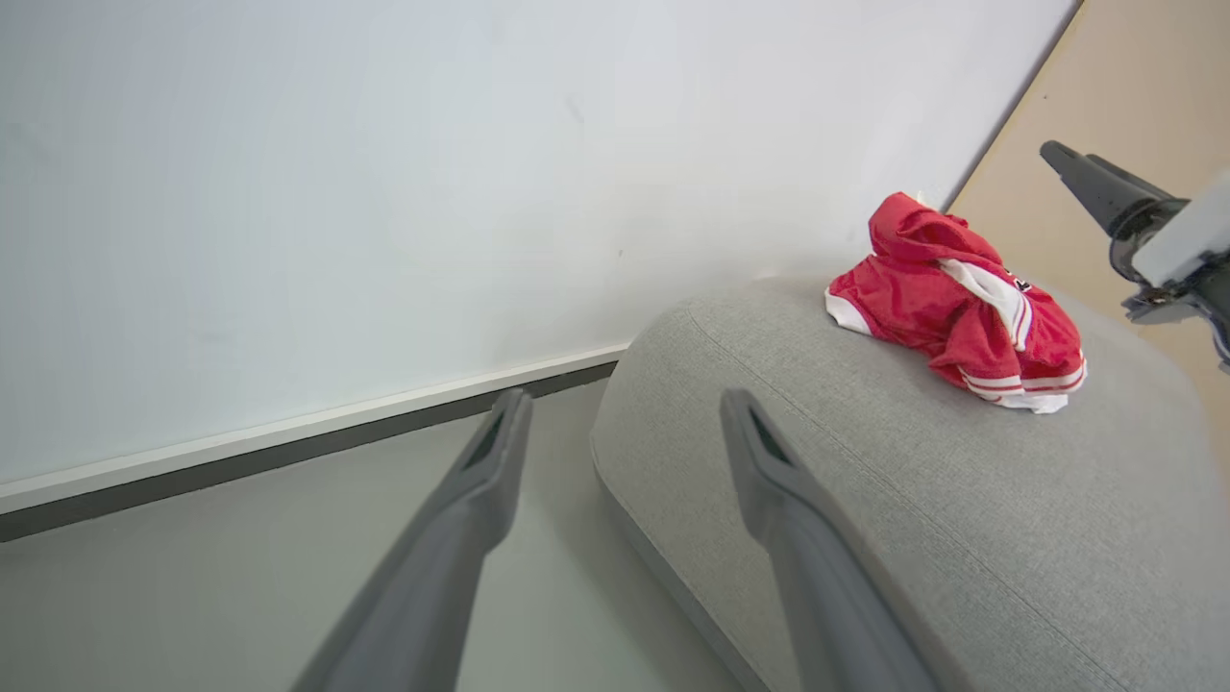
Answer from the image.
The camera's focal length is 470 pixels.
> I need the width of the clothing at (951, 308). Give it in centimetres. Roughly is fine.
about 12 centimetres
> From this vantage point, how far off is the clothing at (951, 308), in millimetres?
about 401 millimetres
